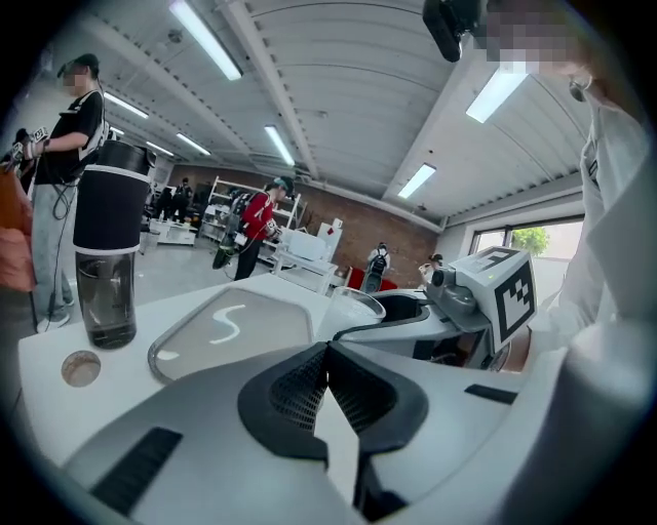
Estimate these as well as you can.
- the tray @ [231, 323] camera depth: 0.289 m
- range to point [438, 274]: 0.147 m
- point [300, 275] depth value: 1.833 m
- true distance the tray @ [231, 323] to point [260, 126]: 3.881 m
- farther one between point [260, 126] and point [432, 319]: point [260, 126]
